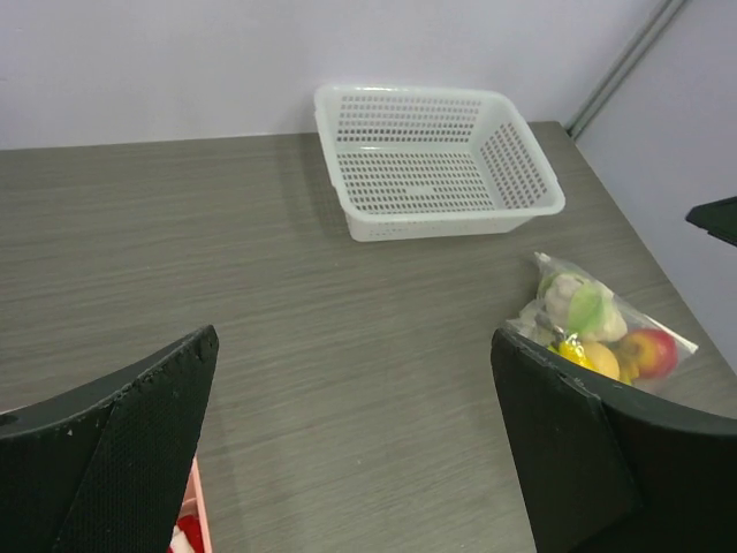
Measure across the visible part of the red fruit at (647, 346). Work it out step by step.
Actual size ~ 6.7 cm
Edges: (647, 328), (647, 377)
Apparent size = 377 - 328 = 49 px
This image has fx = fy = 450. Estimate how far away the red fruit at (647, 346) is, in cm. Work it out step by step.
Depth = focal length * actual size / apparent size = 450 * 6.7 / 49 = 61.5 cm
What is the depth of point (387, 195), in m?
0.720
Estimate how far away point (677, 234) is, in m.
0.807
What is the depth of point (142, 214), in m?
0.610
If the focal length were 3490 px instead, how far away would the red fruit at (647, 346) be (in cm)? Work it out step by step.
Depth = focal length * actual size / apparent size = 3490 * 6.7 / 49 = 477.2 cm
